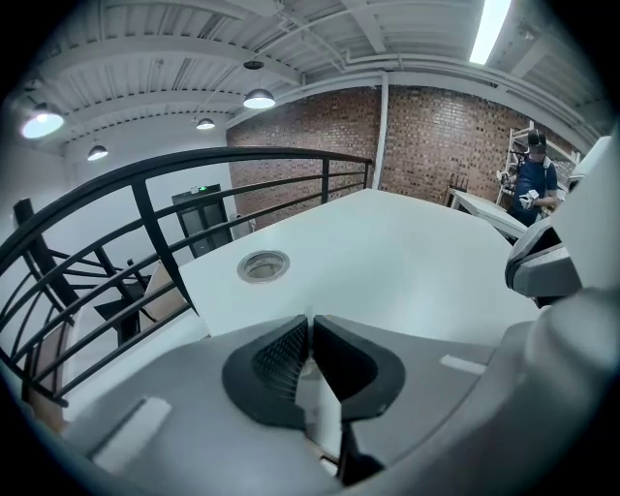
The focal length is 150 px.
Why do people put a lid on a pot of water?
A lid traps heat and steam, so the water boils sooner.
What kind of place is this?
It is an indoor workspace with a brick wall, a white ceiling and hanging lamps.
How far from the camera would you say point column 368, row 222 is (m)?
Approximately 0.30 meters.
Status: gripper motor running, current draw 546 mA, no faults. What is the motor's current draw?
546 mA
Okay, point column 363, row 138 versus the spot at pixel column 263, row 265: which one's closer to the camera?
The spot at pixel column 263, row 265.
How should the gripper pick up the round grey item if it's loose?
Close gently on its rim and lift it straight up, stopping if it turns out to be fixed in place.
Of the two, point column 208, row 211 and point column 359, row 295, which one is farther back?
Point column 208, row 211.
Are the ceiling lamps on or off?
The ceiling lamps are on.
